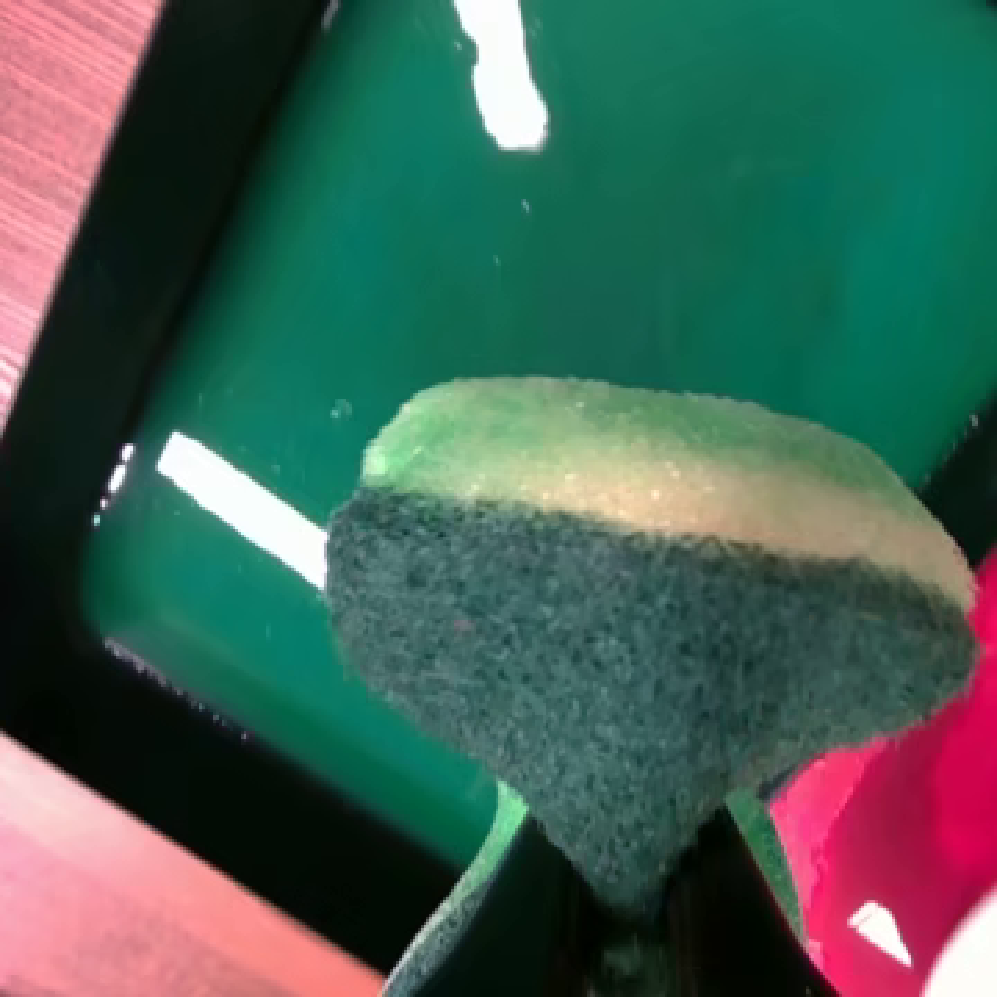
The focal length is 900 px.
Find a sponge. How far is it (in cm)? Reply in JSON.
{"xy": [652, 591], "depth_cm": 6.5}
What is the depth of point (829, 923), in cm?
25.1
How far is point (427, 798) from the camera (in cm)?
25.8
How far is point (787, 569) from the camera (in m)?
0.07
